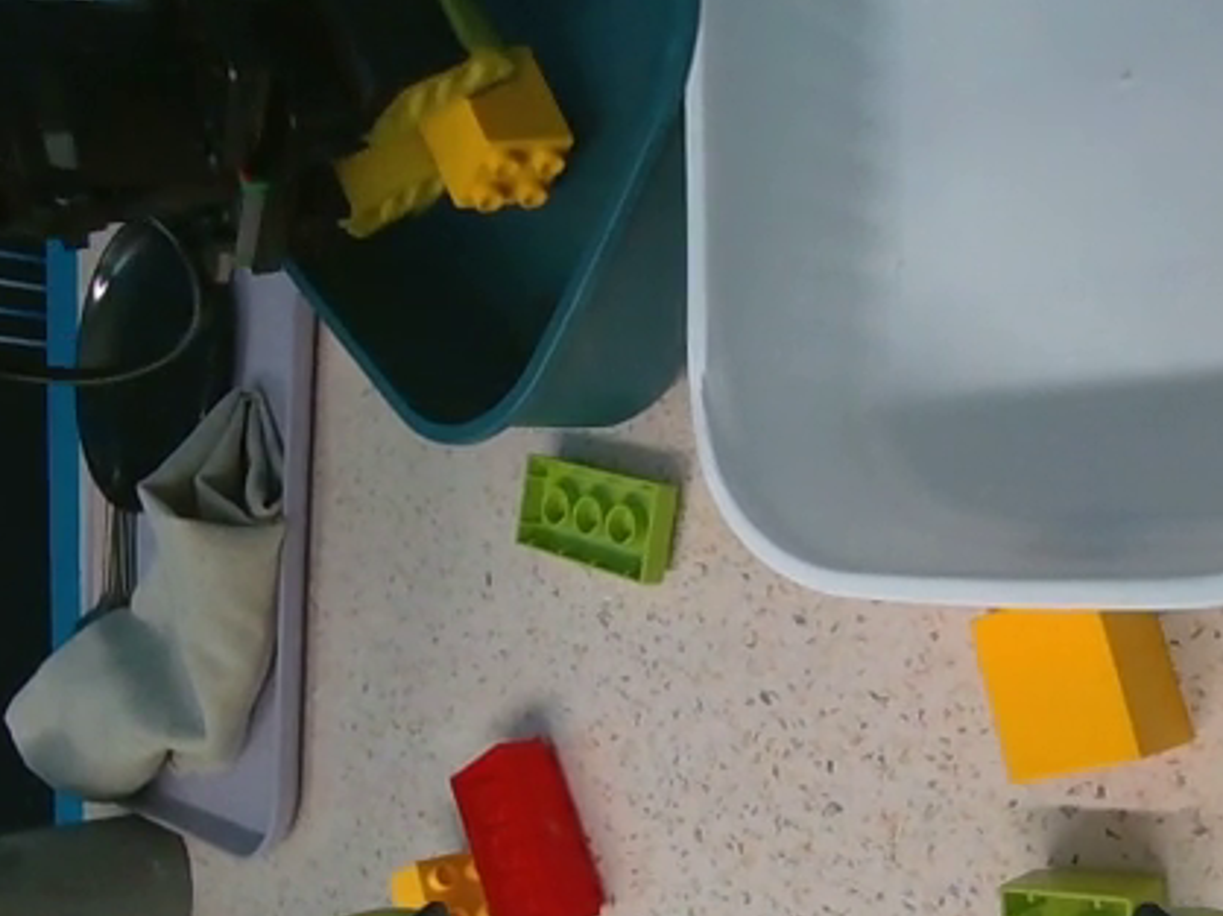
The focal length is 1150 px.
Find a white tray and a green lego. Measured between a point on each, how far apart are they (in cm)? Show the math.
White tray: at (1095, 124), depth ≈ 27.3 cm
Green lego: at (601, 519), depth ≈ 36.7 cm
Gap in the image plane ≈ 16.1 cm
Depth gap = 36.7 - 27.3 = 9.4 cm
Total distance = √(gap in the image plane² + depth gap²) = √(16.1² + 9.4²) = 18.6 cm
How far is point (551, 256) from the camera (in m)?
0.398
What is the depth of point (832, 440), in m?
0.295
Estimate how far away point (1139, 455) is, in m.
0.265
